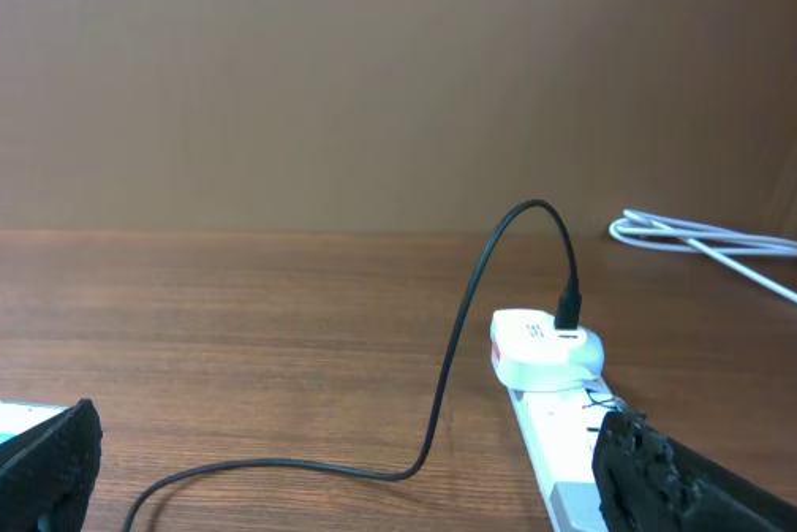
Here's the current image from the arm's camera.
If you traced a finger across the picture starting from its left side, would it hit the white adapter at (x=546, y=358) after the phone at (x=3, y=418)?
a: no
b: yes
b
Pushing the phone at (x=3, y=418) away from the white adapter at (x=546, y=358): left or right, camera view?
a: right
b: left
b
